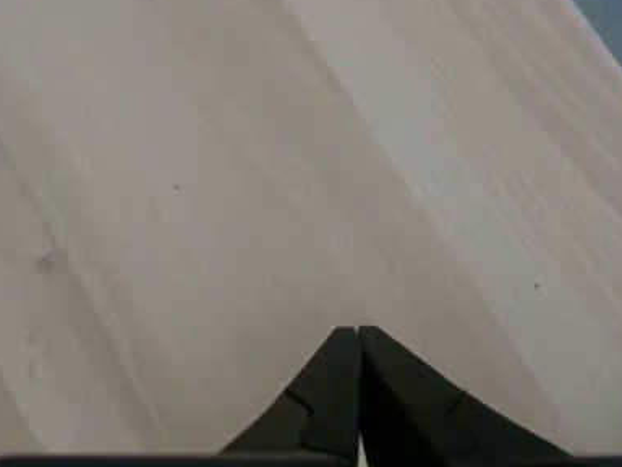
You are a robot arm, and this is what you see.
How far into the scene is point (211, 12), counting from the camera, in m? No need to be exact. About 0.18 m.
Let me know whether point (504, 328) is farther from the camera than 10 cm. Yes.
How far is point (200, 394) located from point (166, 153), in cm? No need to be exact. About 8 cm.
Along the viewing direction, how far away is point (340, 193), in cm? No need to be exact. About 17 cm.
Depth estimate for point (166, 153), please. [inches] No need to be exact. About 7 in.
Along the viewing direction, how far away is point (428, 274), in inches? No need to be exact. About 7 in.
